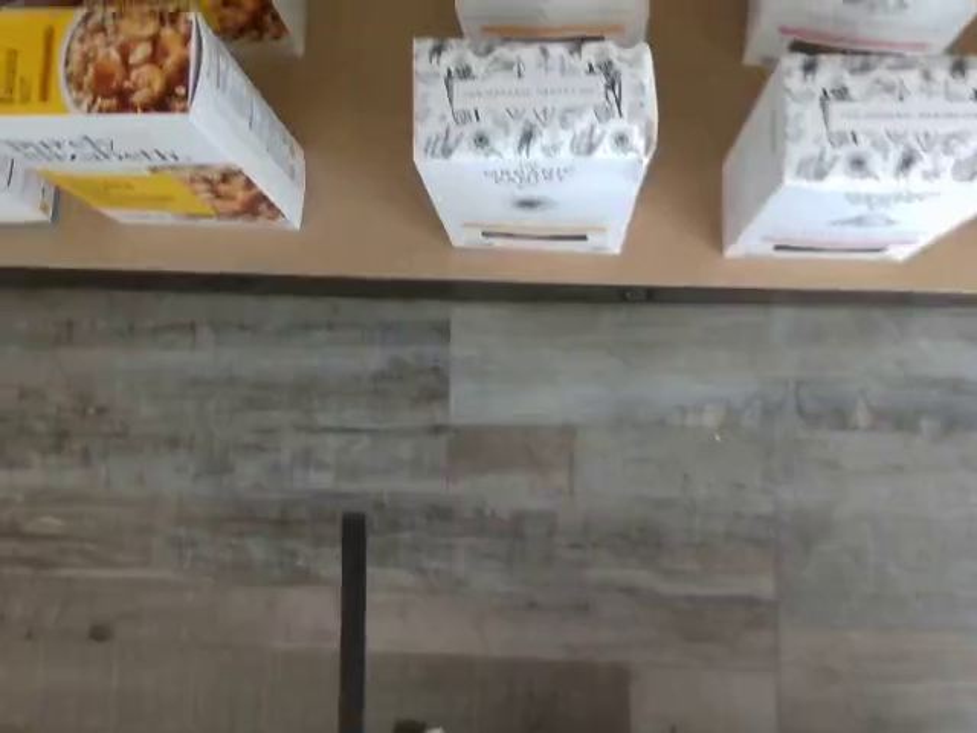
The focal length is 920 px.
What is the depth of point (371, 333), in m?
0.726
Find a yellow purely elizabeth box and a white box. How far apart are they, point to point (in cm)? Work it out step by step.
Yellow purely elizabeth box: at (127, 103), depth ≈ 46.7 cm
White box: at (538, 133), depth ≈ 46.7 cm
Offset in the image plane ≈ 20.7 cm
Depth offset = 46.7 - 46.7 = 0.0 cm
Total distance = √(offset in the image plane² + depth offset²) = √(20.7² + 0.0²) = 20.7 cm
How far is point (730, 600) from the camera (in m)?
0.683
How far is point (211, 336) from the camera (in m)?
0.734
